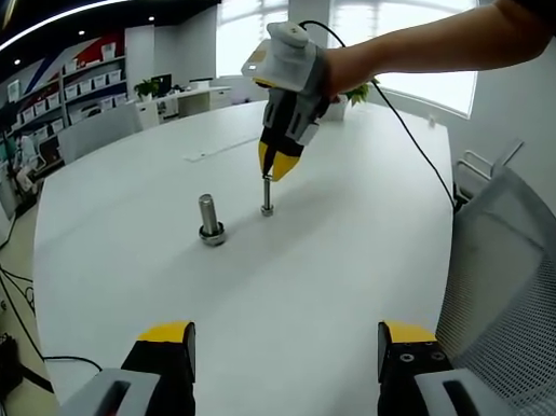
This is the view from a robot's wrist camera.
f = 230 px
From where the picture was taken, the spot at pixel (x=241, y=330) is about 19.3 centimetres away.
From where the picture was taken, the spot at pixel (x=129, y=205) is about 36.7 centimetres away.
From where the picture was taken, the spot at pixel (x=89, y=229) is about 30.4 centimetres away.
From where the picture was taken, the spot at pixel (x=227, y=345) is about 17.8 centimetres away.
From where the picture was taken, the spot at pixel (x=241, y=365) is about 16.2 centimetres away.
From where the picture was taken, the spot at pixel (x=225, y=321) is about 20.0 centimetres away.
